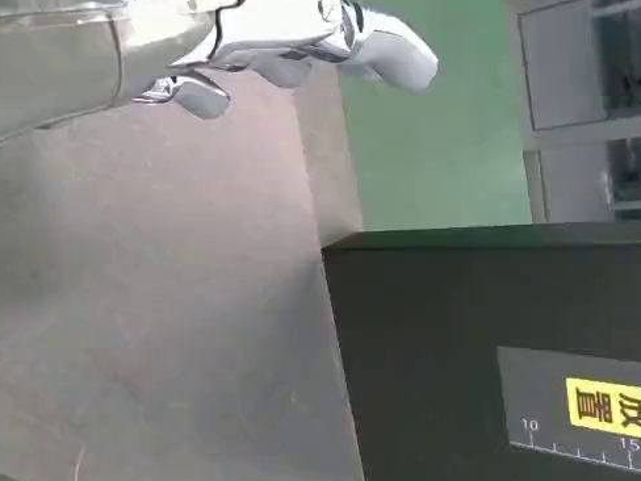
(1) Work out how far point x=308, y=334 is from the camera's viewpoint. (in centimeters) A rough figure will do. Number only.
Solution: 29
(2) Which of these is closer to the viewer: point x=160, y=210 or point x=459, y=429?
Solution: point x=160, y=210
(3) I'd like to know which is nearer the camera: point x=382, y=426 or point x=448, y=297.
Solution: point x=448, y=297
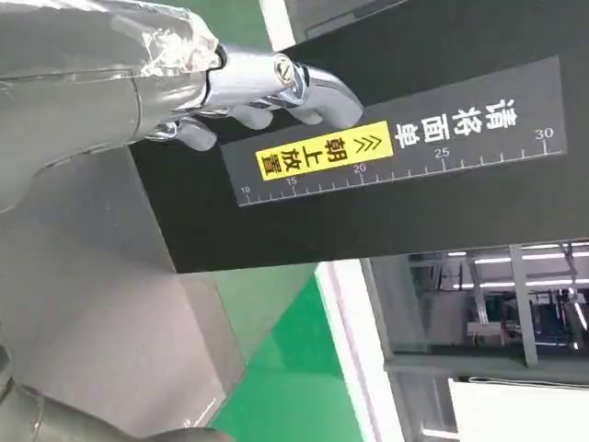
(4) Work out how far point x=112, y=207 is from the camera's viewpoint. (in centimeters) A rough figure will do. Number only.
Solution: 29
